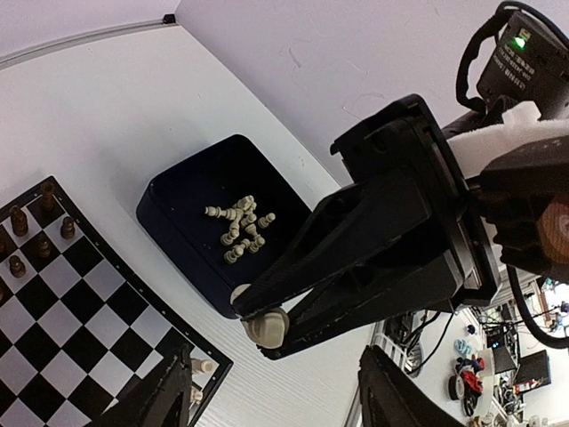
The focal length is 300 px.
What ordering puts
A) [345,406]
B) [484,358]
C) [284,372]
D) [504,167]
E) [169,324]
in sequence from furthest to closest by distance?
[484,358]
[345,406]
[284,372]
[169,324]
[504,167]

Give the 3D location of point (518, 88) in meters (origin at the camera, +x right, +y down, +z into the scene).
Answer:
(0.121, -0.060, 0.108)

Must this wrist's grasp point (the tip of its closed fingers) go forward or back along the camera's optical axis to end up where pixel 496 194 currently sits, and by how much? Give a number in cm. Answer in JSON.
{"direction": "back", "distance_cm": 2.2}

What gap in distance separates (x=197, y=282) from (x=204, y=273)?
0.023 meters

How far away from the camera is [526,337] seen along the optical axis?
255.0 centimetres

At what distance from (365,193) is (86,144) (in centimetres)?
35.0

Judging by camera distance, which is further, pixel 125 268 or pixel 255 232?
pixel 255 232

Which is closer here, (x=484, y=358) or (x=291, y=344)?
(x=291, y=344)

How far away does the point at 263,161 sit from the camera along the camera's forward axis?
1.398ft

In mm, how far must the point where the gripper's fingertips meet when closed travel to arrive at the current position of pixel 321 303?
40

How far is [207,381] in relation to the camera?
0.269 meters

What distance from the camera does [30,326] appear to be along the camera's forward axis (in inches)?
7.43

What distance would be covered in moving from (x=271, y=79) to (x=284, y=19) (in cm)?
13.4

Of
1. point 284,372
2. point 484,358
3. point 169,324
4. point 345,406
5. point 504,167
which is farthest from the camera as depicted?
point 484,358

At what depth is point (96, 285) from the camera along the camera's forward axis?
24.8 cm

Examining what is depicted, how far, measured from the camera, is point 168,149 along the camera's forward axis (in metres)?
0.401

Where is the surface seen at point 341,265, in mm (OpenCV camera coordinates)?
(22, 19, 100)

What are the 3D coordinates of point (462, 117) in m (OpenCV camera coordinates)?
(0.120, -0.058, 0.163)

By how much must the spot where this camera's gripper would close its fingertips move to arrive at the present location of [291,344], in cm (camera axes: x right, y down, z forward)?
(0.6, -0.3, 1.0)

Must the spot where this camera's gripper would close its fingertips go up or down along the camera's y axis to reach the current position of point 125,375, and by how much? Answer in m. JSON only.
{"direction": "down", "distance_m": 0.099}

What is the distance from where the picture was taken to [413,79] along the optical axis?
1.620 ft

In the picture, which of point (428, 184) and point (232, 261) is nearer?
point (428, 184)

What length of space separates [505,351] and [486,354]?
6.867ft

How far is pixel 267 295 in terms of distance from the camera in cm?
10.1

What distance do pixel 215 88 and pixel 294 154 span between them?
201 millimetres

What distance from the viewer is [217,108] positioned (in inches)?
20.14

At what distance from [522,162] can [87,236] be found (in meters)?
0.328
